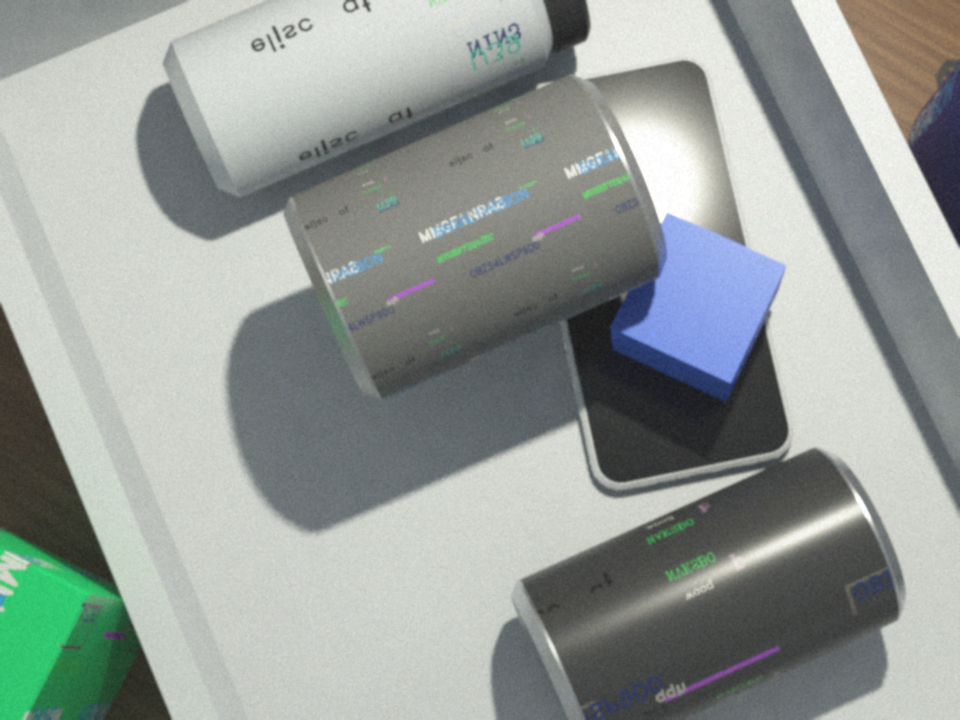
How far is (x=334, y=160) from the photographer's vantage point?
69.9cm

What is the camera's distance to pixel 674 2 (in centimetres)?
71.0

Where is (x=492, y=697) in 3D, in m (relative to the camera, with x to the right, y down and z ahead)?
(0.004, 0.122, 0.667)

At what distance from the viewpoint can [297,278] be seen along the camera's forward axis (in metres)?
0.69

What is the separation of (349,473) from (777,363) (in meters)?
0.16

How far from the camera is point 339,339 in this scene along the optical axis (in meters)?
0.58

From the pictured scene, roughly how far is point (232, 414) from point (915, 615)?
260 mm

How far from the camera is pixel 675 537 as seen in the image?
2.035 ft

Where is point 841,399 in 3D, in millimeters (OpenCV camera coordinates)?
(134, 15, 685)

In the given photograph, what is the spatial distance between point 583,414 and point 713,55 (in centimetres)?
14.9

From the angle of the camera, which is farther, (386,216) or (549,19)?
(549,19)

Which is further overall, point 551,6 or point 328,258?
point 551,6

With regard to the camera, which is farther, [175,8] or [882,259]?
[175,8]

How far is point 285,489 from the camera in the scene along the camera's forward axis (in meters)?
0.68

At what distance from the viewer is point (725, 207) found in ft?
2.26

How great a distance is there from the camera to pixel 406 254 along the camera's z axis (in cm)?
58.0

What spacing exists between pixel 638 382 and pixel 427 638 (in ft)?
0.40
